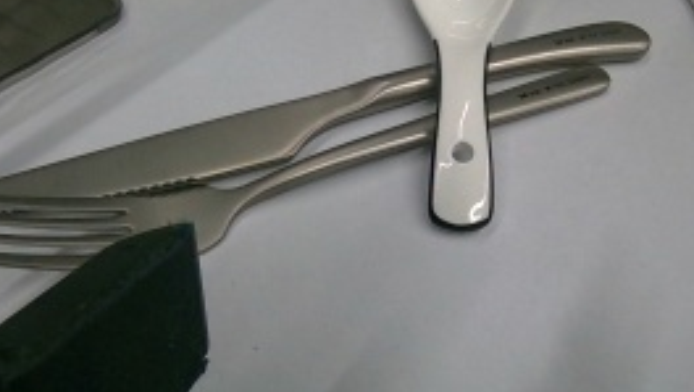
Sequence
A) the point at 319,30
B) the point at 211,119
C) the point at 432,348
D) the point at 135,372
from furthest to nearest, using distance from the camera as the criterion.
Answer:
1. the point at 319,30
2. the point at 211,119
3. the point at 432,348
4. the point at 135,372

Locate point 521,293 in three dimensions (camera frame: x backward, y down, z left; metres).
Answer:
(-0.143, 0.025, -0.045)

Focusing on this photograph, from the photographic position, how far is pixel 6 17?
18.2 centimetres

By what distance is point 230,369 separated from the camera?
13.4 cm

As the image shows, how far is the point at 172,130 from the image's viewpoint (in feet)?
0.576

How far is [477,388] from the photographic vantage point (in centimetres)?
12.8

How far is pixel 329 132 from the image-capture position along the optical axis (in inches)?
7.01

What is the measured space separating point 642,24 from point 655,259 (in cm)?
11.0

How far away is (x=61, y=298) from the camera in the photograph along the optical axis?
0.071 m

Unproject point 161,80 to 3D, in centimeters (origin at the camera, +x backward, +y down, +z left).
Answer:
(-19.3, -3.7, 5.8)

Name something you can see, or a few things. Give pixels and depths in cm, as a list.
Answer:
- spoon [461,19]: 19.4 cm

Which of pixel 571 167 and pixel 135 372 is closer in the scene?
pixel 135 372

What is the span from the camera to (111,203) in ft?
0.521

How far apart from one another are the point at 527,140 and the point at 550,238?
0.120 ft

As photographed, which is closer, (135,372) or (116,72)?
(135,372)

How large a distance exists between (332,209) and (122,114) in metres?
0.073

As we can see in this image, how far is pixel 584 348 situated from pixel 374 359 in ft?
0.169

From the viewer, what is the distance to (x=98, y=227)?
0.509 ft
